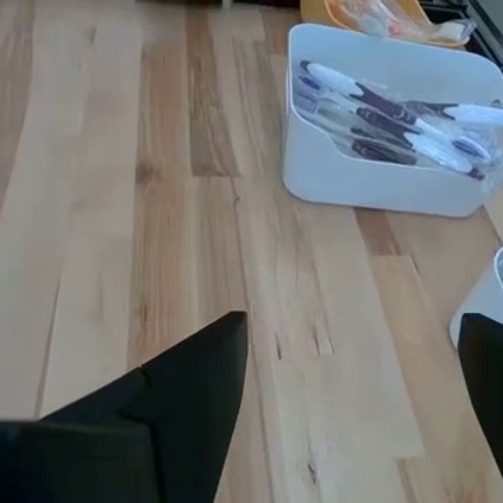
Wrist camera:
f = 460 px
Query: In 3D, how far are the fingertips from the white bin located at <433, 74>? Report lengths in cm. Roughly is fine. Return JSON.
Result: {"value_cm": 38}
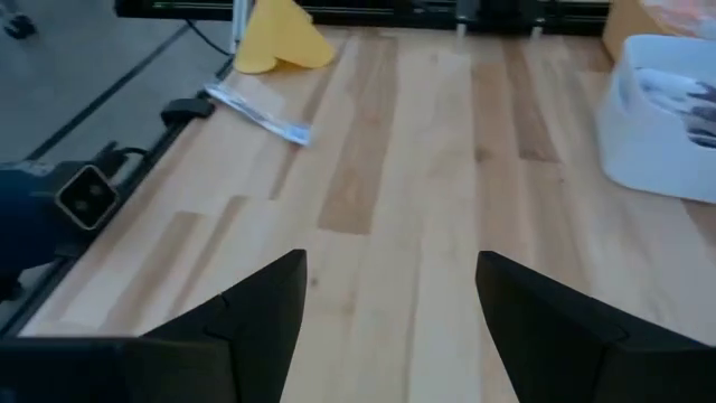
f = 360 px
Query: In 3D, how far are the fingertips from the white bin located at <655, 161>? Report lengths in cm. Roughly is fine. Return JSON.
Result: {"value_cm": 31}
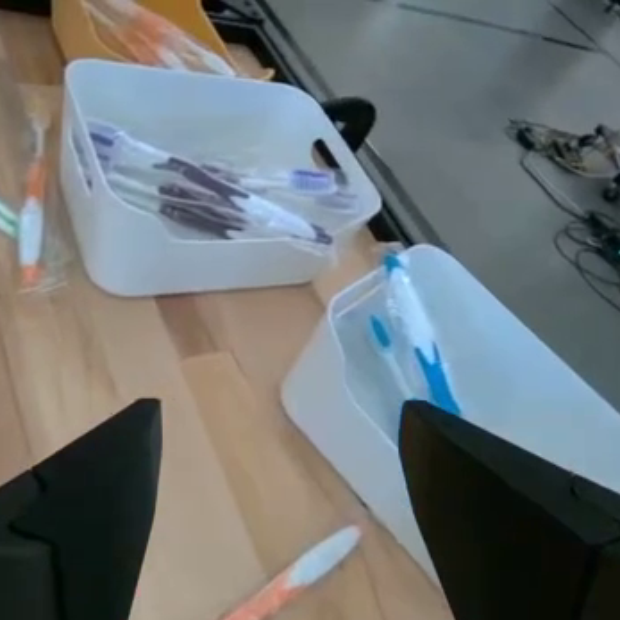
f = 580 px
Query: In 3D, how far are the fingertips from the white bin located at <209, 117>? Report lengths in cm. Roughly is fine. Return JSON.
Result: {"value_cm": 36}
